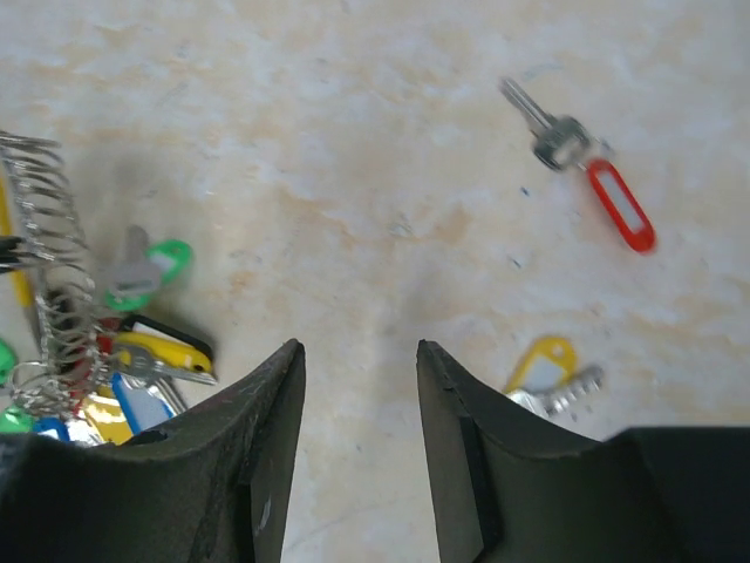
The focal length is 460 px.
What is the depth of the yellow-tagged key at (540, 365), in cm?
21.7
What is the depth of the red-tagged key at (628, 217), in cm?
20.4
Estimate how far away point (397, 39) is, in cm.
23.0
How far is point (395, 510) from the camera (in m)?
0.227
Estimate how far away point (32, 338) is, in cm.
25.8
